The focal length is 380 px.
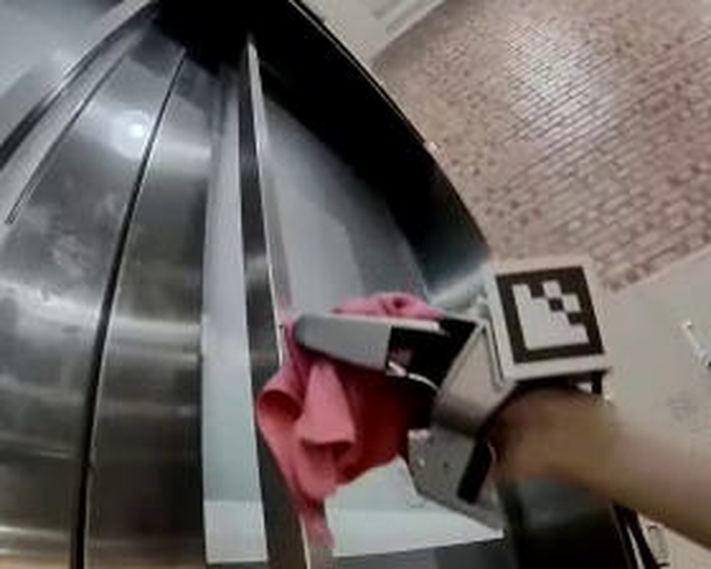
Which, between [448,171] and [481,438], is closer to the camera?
[481,438]

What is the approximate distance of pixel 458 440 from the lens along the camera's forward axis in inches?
7.76

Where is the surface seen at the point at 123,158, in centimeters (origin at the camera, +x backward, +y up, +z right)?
(-40.1, 15.6, -25.1)

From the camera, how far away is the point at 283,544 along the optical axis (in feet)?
0.642

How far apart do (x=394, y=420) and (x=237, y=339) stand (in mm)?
192

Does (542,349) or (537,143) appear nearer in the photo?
(542,349)

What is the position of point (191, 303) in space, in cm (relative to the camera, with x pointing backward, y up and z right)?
(-34.8, -1.2, -15.4)

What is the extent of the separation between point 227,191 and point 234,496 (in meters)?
0.420

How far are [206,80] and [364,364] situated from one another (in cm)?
77.5

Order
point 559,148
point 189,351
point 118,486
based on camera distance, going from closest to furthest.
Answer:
point 118,486
point 189,351
point 559,148

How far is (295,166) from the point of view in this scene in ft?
2.989

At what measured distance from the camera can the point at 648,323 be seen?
0.968 meters

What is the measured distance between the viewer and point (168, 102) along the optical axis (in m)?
0.572

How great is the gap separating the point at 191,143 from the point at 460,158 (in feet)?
6.616

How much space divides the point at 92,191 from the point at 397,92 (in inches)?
122.81

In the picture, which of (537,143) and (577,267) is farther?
(537,143)

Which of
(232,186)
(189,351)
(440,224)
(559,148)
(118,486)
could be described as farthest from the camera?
(559,148)

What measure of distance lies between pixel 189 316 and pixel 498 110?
8.166ft

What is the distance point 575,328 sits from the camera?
7.68 inches

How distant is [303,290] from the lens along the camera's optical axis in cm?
58.4

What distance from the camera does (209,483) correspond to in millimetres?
240

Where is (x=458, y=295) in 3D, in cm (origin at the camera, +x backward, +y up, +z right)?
(-114.0, -2.7, 29.9)

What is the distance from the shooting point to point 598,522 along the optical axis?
0.651 metres
